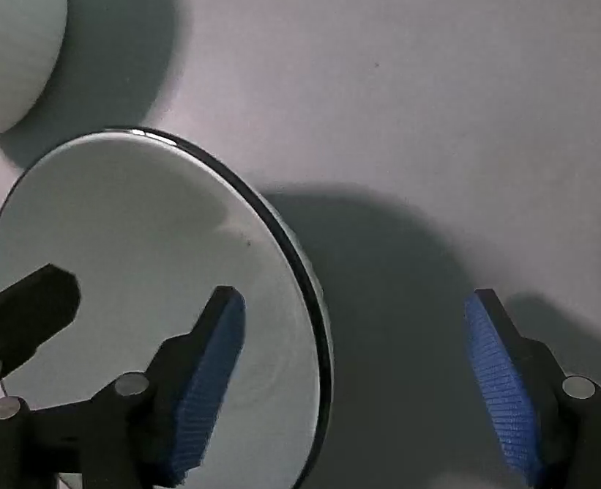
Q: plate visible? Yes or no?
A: Yes
